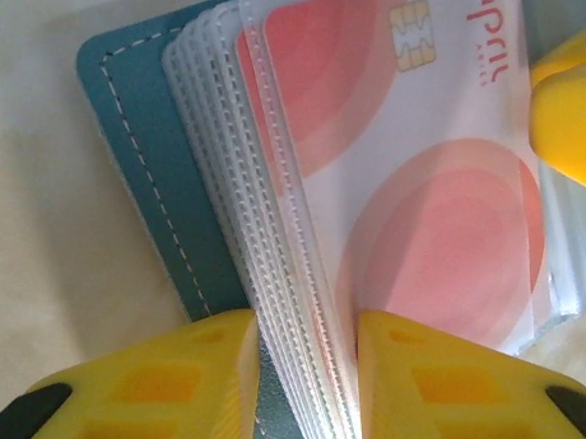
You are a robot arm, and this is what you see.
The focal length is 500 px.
> Relative to the pinkish credit card @ column 413, row 135, is steering to the right a move away from or toward it?
toward
> Which way should the pinkish credit card @ column 413, row 135 slide to get farther from the centre of the photo, right or left?
right
